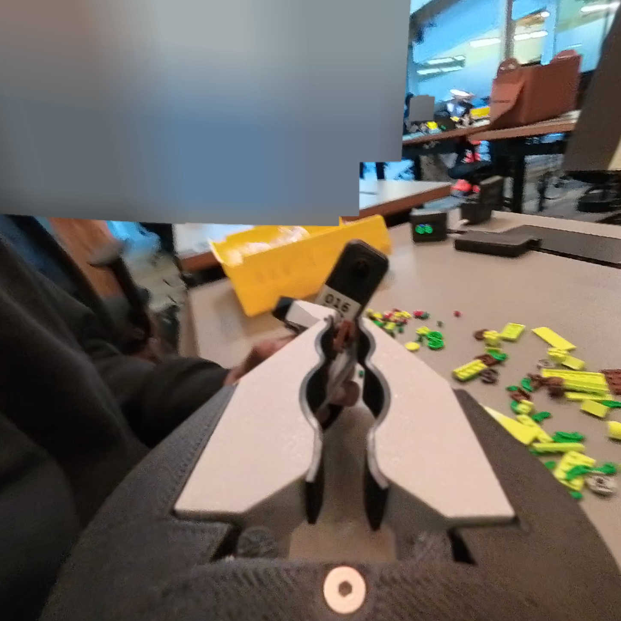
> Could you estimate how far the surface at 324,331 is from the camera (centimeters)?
12.0 centimeters.
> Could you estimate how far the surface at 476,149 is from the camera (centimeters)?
340.4 centimeters.
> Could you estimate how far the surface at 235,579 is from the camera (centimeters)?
4.8 centimeters.
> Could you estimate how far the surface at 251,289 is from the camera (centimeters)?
58.1 centimeters.
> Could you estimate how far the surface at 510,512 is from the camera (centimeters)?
5.6 centimeters.
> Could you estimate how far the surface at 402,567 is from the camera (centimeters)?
4.7 centimeters.
